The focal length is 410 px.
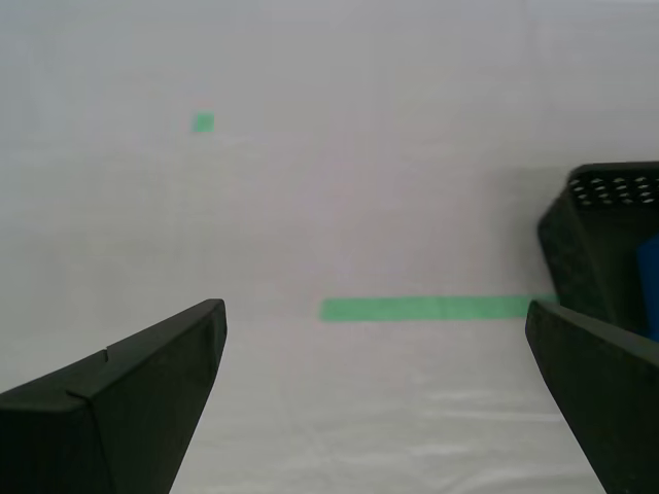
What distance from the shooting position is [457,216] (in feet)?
1.128

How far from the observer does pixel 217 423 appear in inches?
10.59

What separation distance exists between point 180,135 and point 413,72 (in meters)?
0.240

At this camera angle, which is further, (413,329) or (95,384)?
(413,329)

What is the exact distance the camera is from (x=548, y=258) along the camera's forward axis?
322mm

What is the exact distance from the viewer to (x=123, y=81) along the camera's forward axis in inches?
15.79

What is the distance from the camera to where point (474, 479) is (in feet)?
0.849

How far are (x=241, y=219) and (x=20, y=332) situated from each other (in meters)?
0.183

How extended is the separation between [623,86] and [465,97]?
0.556 ft

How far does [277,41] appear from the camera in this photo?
1.407ft

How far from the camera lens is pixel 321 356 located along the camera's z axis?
291 mm

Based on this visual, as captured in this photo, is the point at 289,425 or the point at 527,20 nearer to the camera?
the point at 289,425

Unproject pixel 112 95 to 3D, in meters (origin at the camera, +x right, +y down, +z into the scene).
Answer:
(-0.222, -0.154, 0.394)

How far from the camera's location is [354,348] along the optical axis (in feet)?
0.963

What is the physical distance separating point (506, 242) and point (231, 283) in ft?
0.743

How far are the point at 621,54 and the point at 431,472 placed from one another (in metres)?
0.468

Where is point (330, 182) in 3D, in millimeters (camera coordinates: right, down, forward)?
(-7, -60, 355)

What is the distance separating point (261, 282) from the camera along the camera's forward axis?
1.032 feet

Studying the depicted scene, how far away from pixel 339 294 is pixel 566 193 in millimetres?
182

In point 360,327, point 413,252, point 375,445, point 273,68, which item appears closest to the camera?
point 375,445

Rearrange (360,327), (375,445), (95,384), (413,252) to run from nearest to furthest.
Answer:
(95,384) < (375,445) < (360,327) < (413,252)

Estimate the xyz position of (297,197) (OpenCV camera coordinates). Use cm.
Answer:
(-3.5, -4.6, 34.9)

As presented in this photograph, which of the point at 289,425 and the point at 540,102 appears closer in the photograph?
the point at 289,425
